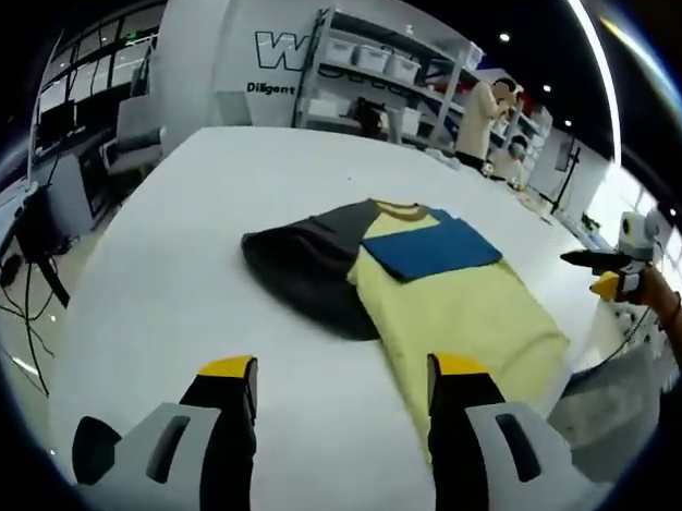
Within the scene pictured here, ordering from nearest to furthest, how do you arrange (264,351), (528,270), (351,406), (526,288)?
(351,406) < (264,351) < (526,288) < (528,270)

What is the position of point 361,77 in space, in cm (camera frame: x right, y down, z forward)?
(22.9, -208.9, 213.4)

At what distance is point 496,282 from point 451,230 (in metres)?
0.147

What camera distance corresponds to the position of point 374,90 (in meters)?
2.289

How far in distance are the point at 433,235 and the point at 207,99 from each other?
7.627 ft

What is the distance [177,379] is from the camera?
0.440 feet

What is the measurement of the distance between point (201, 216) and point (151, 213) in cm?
10.1

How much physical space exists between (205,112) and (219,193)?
2065mm

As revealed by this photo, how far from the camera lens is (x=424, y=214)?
45.4 cm

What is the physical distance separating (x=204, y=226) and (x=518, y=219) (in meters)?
0.989

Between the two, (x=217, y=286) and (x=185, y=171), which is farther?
(x=185, y=171)

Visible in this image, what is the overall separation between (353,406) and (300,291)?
124mm

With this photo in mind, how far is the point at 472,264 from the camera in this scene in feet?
1.163

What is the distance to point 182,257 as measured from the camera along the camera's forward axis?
0.769ft

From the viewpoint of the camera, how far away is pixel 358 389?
172 millimetres

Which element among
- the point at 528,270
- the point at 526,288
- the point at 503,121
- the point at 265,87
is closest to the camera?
the point at 526,288

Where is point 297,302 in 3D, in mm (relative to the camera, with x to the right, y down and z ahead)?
(-43, 47, 228)

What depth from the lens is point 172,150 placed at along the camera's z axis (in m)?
1.675

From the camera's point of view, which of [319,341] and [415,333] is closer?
[319,341]

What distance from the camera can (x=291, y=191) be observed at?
41.8 cm

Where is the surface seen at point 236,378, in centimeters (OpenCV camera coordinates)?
(-4.3, 5.1, 7.9)

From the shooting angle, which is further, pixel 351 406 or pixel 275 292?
pixel 275 292

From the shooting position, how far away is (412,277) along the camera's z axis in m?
0.291
